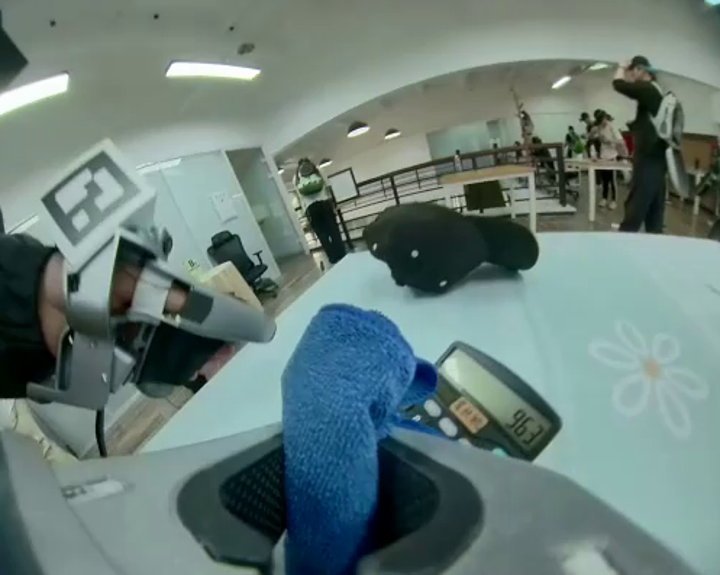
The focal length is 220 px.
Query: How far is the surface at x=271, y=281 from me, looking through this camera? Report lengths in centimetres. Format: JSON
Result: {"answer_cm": 337.6}
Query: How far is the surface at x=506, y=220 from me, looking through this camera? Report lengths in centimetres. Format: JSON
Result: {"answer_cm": 27.8}
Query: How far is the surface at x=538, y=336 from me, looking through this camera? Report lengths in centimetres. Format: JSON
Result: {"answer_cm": 22.2}
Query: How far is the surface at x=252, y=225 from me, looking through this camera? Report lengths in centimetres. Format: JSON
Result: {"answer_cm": 341.1}
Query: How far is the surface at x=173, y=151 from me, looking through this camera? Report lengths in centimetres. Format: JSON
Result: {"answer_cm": 225.4}
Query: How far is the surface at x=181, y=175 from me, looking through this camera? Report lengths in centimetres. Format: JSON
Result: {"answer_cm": 238.0}
